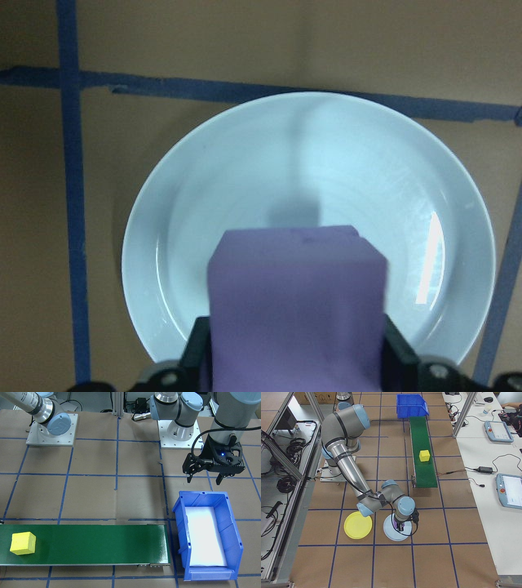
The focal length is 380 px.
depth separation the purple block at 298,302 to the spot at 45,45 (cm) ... 6.2
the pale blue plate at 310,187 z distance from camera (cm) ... 20.5
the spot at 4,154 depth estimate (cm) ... 20.7
